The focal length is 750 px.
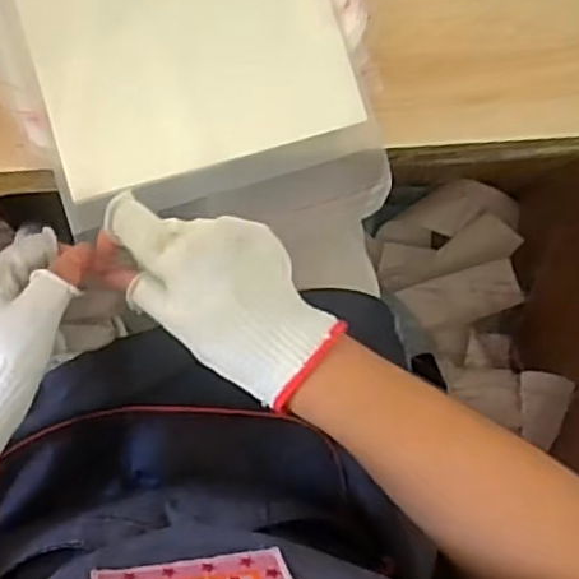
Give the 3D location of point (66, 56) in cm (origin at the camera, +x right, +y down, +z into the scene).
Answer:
(-13.5, -14.0, 44.5)

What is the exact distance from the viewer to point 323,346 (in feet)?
1.326

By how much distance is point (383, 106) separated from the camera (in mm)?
478

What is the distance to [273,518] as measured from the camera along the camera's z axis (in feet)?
1.415

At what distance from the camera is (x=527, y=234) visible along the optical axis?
4.099 feet

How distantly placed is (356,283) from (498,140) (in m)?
0.142

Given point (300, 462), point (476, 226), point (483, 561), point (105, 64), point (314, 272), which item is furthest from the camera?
point (476, 226)

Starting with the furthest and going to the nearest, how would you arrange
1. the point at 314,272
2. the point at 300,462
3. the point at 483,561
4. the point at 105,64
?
the point at 314,272, the point at 300,462, the point at 105,64, the point at 483,561

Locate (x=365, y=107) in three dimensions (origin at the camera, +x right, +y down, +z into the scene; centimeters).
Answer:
(4.4, -11.0, 47.4)

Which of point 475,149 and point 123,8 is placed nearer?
point 123,8

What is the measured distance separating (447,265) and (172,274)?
89.8cm

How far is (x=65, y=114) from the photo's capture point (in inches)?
17.38

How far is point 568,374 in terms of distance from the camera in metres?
1.119

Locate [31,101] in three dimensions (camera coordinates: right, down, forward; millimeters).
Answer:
(-155, -113, 439)

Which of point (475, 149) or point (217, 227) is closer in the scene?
point (217, 227)

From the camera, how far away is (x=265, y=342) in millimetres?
400

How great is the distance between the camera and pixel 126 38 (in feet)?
1.480

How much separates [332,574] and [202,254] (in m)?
0.172

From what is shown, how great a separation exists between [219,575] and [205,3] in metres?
0.328

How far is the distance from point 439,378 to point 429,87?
76.8cm

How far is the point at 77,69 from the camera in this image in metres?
0.446

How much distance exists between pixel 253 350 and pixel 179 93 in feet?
0.547
